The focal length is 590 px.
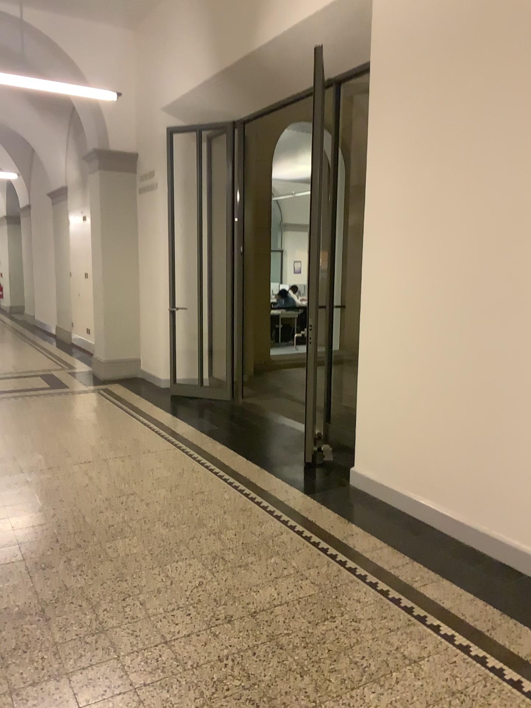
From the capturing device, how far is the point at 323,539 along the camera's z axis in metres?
3.40

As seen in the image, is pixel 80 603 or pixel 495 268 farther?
pixel 495 268

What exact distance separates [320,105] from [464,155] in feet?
4.89

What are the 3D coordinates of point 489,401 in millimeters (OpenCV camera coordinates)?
(1221, 297, 3201)

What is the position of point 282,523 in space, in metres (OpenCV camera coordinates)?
(0.11, 1.08, 3.61)

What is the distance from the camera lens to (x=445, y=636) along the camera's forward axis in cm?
250

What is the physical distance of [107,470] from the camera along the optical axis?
4430 millimetres

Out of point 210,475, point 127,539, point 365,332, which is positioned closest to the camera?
point 127,539

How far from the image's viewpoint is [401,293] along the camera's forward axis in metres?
3.76

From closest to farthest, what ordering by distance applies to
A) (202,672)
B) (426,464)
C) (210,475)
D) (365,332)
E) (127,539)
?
(202,672)
(127,539)
(426,464)
(365,332)
(210,475)

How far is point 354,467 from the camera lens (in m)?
4.28

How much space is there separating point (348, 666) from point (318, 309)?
264cm

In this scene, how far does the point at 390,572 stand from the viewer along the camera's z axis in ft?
9.91

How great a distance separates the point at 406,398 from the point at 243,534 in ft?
4.32

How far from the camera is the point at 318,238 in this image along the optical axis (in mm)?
4414

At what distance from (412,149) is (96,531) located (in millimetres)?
2945

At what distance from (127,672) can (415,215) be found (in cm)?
284

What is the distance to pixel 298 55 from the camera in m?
4.73

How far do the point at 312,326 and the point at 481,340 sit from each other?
1.49 m

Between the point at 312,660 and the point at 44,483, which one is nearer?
the point at 312,660

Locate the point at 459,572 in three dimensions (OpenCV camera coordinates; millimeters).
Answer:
(997, 1159, 3023)

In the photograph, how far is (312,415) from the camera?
4562 mm

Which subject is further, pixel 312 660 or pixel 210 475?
pixel 210 475
